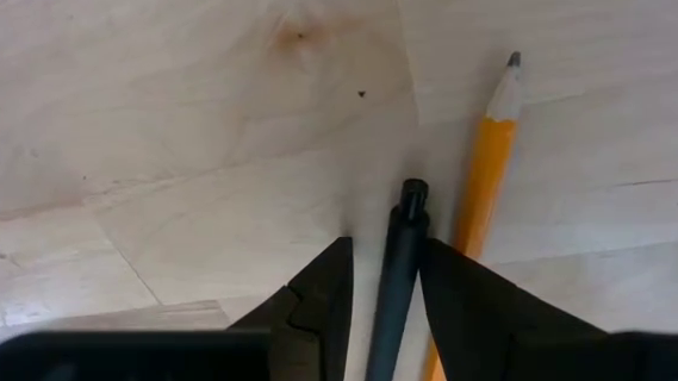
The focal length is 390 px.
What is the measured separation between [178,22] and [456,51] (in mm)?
56

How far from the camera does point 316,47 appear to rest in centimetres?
7.7

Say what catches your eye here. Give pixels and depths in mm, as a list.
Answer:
- orange pencil (480, 185): 88 mm
- black pen (393, 292): 107 mm

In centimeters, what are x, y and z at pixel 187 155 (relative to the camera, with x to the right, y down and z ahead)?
(-3.8, -0.9, 9.7)

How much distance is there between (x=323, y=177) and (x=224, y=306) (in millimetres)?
65

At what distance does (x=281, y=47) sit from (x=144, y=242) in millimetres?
75

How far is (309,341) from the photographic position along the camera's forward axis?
5.1 centimetres

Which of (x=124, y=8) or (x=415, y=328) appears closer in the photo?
(x=124, y=8)

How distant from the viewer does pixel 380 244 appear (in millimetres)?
104

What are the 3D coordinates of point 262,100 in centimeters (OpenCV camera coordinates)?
(-1.7, -2.0, 8.6)

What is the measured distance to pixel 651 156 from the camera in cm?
8.2

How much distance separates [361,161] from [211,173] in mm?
39

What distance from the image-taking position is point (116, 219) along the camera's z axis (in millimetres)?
112

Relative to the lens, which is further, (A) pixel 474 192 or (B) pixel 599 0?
(A) pixel 474 192

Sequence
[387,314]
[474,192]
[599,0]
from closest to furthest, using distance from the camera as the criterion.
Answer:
[599,0] → [474,192] → [387,314]

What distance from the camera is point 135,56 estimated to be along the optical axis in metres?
0.083

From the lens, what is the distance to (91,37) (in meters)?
0.082

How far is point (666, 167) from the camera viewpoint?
0.272 ft
